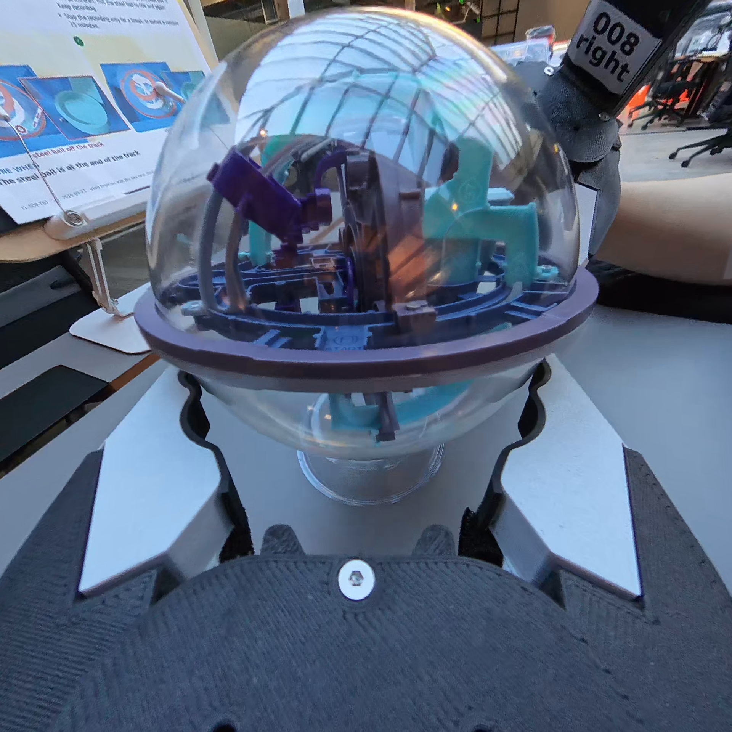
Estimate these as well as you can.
Operator: Distance from camera to the grey table seen at x=653, y=376 minus distance to the maze ball seen at x=356, y=198: what is it?
a) 0.74 m
b) 0.36 m
c) 0.08 m
d) 0.17 m
Robot: d)
Operator: Which one is deeper in the image, the spot at pixel x=633, y=511 or the spot at pixel x=393, y=489?
a) the spot at pixel x=633, y=511
b) the spot at pixel x=393, y=489
Robot: b)
Operator: The spot at pixel x=397, y=485 or the spot at pixel x=177, y=281: which one is farther away from the camera?
a) the spot at pixel x=397, y=485
b) the spot at pixel x=177, y=281
Robot: a)
Operator: How far off is the spot at pixel x=327, y=463 from whoever took this picture?
a) 0.39 m
b) 0.22 m
Robot: b)
Operator: From this vantage point, how far off is the spot at pixel x=223, y=71?
a) 0.06 m
b) 0.09 m
Robot: b)
Operator: Estimate the distance that separates the spot at pixel x=327, y=463 and the grey table seen at x=653, y=376.
a) 0.96 m
b) 0.14 m
c) 0.51 m
d) 0.27 m
Robot: d)
Operator: What distance separates the spot at pixel x=285, y=273 from the camera?
a) 0.08 m
b) 0.13 m
c) 0.05 m
Robot: a)
Operator: I want to know how far the spot at pixel x=393, y=489 is from the maze ball seen at x=356, y=198.
a) 0.84 m
b) 0.18 m
c) 0.30 m
d) 0.50 m
Robot: b)
